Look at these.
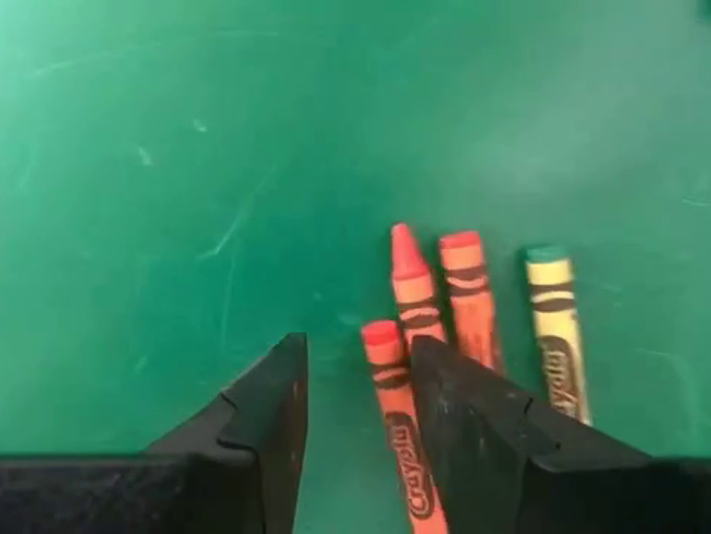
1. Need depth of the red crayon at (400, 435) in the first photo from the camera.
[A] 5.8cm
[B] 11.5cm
[B]
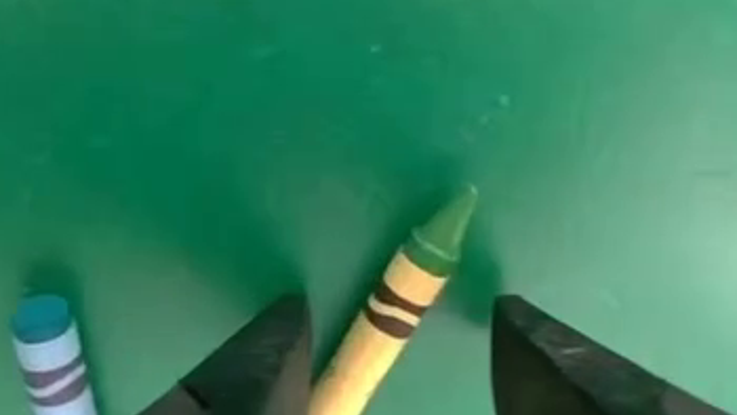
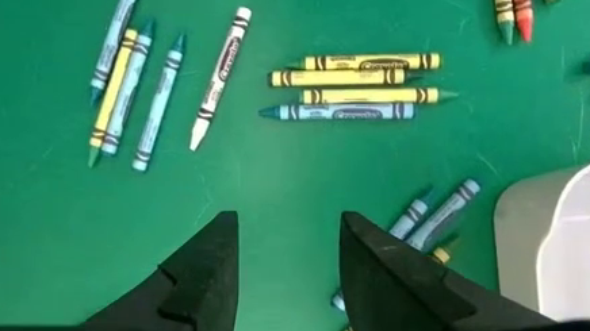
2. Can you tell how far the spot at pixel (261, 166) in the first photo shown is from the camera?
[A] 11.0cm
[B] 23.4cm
[A]
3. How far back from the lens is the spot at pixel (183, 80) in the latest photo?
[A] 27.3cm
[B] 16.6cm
[A]
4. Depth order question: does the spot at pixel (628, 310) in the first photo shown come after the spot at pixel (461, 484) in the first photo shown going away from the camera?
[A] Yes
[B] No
[A]
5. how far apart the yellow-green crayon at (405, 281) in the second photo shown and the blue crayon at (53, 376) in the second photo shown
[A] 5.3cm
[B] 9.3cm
[A]
